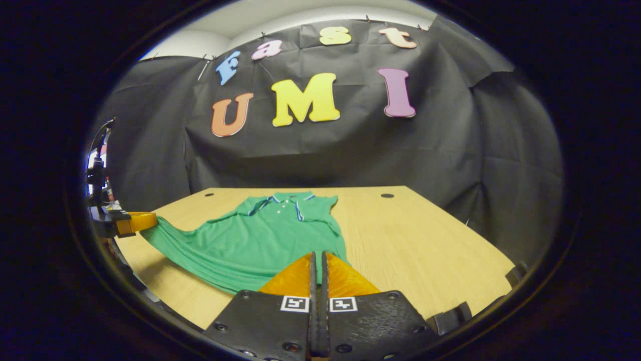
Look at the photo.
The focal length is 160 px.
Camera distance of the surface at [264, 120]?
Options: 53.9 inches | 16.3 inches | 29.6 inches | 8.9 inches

29.6 inches

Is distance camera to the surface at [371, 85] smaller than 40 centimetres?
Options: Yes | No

No

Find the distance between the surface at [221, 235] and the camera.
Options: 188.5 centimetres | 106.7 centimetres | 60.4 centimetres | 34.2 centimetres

34.2 centimetres

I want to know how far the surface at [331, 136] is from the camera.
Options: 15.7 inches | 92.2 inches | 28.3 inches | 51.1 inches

28.3 inches

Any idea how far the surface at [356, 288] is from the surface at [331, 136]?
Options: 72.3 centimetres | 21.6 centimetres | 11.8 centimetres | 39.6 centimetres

72.3 centimetres

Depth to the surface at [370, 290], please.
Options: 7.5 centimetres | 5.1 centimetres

7.5 centimetres

